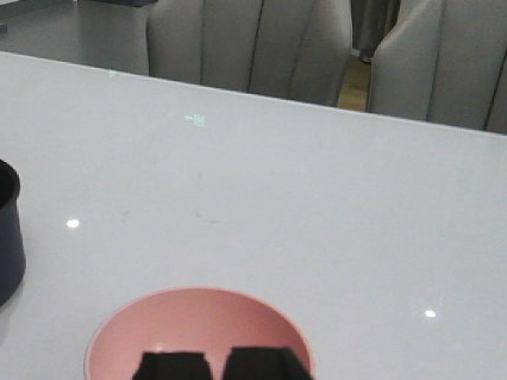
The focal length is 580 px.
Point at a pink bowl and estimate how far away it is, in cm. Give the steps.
Pixel: (185, 321)
Opposite edges: (85, 369), (288, 318)
Apparent size = sqrt((288 - 85)^2 + (369 - 318)^2) = 209 px
Physical size: about 13.4 cm
Depth = focal length * physical size / apparent size = 580 * 13.4 / 209 = 37.2 cm
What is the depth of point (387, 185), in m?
0.671
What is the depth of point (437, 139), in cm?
79.0
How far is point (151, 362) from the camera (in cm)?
10.5
